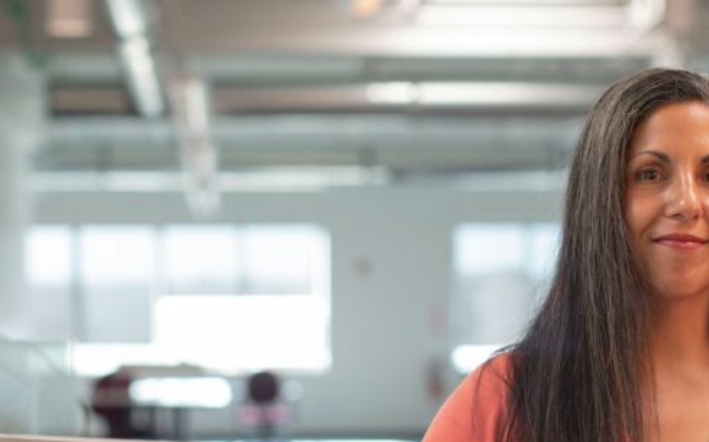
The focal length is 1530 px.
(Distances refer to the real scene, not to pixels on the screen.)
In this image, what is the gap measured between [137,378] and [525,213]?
9.30 meters

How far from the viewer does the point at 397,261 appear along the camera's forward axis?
21.3 m

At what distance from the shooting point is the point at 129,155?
20.1 meters

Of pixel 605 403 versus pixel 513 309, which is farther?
pixel 513 309

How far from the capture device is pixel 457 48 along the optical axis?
1248 centimetres

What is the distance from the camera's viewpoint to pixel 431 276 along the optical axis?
21311mm

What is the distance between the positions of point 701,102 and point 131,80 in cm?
1336

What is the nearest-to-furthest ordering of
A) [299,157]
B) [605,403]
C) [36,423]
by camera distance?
[605,403] → [36,423] → [299,157]

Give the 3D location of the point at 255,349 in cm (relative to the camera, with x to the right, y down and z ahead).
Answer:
(-139, 182, 2155)

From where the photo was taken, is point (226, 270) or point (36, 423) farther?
point (226, 270)

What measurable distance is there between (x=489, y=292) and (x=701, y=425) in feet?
65.1

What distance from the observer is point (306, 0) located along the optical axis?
1239 centimetres

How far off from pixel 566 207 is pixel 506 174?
19.3 m

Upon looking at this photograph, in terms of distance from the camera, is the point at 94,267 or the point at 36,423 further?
the point at 94,267

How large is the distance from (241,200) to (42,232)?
281cm

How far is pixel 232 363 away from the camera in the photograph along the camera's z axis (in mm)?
21664

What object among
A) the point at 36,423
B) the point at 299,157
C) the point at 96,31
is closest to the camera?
the point at 36,423

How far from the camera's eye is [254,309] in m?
21.5

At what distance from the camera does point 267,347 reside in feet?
70.7

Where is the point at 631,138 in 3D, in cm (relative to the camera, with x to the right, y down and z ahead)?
(31, -9, 173)

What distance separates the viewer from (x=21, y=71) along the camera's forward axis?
1491 centimetres

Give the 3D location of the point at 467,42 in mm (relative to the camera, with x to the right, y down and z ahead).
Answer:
(915, -1436, 12504)

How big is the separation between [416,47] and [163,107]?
3.84 m
